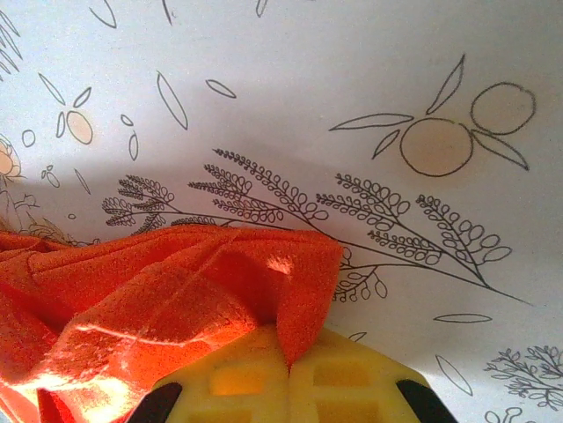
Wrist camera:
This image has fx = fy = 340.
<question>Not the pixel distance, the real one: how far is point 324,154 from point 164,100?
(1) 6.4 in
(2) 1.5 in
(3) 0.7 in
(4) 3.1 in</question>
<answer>2</answer>
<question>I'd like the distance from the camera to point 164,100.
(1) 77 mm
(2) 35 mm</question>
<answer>1</answer>
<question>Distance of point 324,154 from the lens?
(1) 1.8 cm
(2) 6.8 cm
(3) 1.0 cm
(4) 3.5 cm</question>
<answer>2</answer>
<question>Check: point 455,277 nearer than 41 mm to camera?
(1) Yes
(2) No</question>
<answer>2</answer>
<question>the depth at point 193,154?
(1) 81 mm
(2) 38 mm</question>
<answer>1</answer>
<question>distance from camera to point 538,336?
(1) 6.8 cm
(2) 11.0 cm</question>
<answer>1</answer>
